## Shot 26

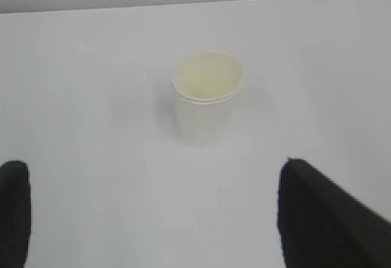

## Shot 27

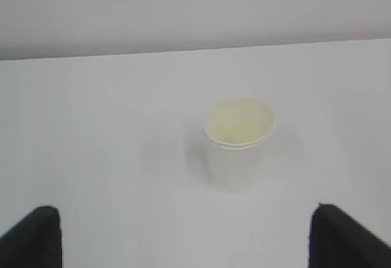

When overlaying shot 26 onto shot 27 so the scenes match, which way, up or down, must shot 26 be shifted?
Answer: Down.
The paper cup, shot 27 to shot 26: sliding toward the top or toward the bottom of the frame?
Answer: Toward the top.
